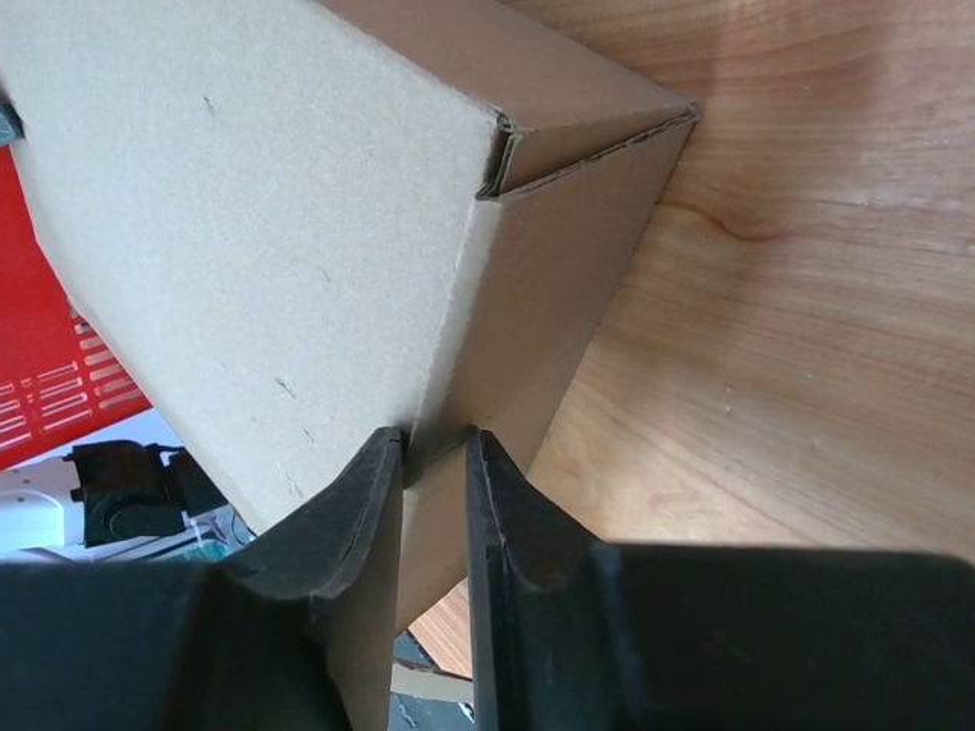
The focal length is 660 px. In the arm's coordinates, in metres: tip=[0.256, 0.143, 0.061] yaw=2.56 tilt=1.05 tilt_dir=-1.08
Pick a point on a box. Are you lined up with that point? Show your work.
Box: pixel (345, 181)
Where the gripper would land if lowered straight down: (541, 394)
Offset right in the picture ≈ 0.002 m
Offset up in the picture ≈ 0.060 m
Picture right, in the arm's axes = (cos(yaw), sin(yaw)) = (cos(2.56), sin(2.56)) = (-0.836, 0.549)
Picture up, in the arm's axes = (-sin(yaw), cos(yaw)) = (-0.549, -0.836)
Move = offset right · picture right + offset up · picture up = 0.002 · (-0.836, 0.549) + 0.060 · (-0.549, -0.836) = (-0.035, -0.049) m
Goal = tip + move = (0.256, 0.143) + (-0.035, -0.049) = (0.221, 0.094) m
Length of the move = √((-0.035)² + (-0.049)²) = 0.060 m
Lined up (within 0.02 m)? 0.060 ≥ 0.02, so no
